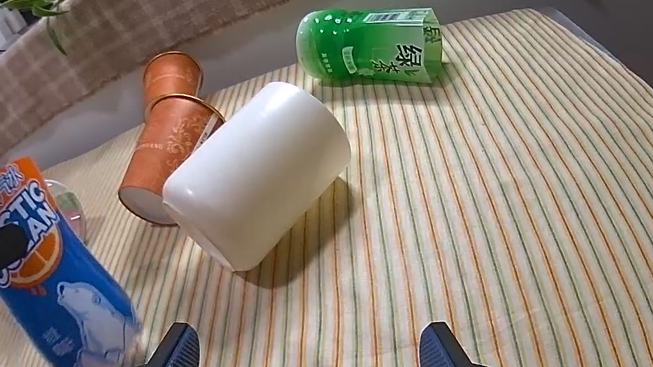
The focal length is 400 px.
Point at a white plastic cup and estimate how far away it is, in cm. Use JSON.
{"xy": [244, 188], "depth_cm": 19.4}
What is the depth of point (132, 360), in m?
0.218
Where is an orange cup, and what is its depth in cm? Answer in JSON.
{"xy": [180, 122], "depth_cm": 27.6}
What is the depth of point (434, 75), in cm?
29.1
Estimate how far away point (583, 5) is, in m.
0.362
